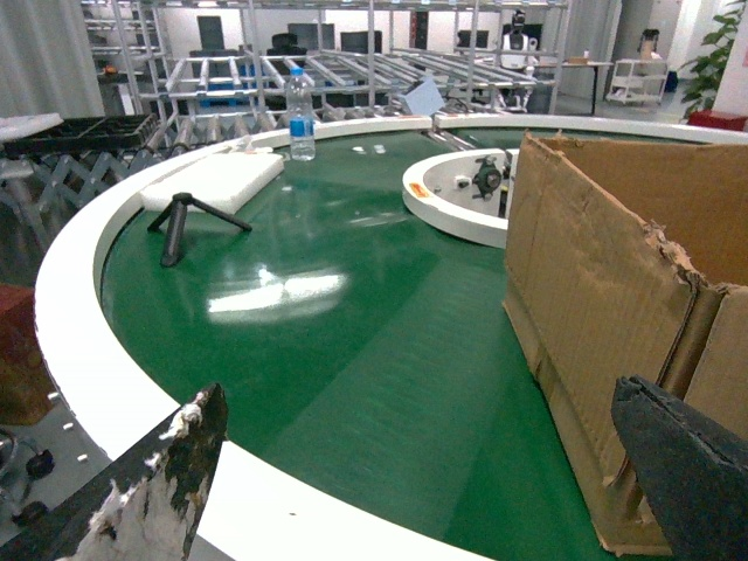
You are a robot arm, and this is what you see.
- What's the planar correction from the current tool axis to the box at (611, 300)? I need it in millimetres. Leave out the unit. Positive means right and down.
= [+129, +79]
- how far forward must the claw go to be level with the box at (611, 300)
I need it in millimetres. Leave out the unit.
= 164
